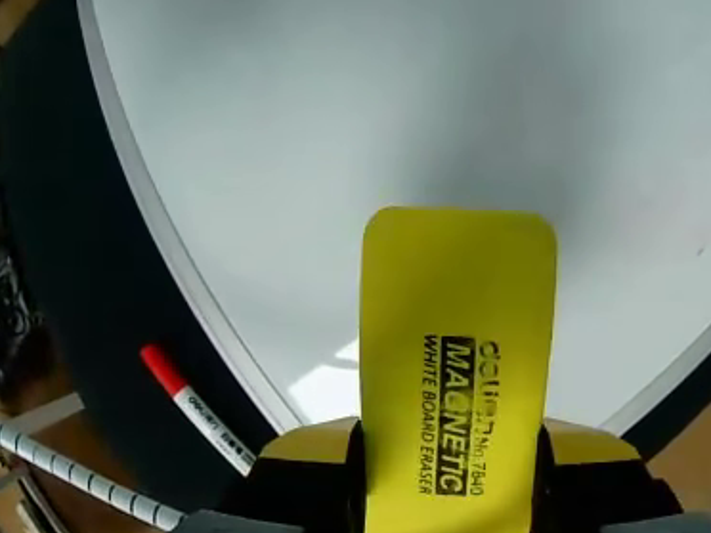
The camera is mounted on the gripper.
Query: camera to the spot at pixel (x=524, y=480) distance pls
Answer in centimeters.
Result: I'd estimate 8.4 centimeters.
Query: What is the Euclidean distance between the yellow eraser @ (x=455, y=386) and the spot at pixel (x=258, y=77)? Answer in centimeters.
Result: Looks like 21.5 centimeters.
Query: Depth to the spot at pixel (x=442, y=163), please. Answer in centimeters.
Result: 21.0 centimeters from the camera.
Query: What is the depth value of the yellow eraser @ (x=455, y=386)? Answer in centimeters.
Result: Estimated at 9.0 centimeters.
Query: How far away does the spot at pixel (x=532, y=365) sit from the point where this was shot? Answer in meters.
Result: About 0.088 meters.
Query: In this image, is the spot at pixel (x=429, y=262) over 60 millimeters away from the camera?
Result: Yes
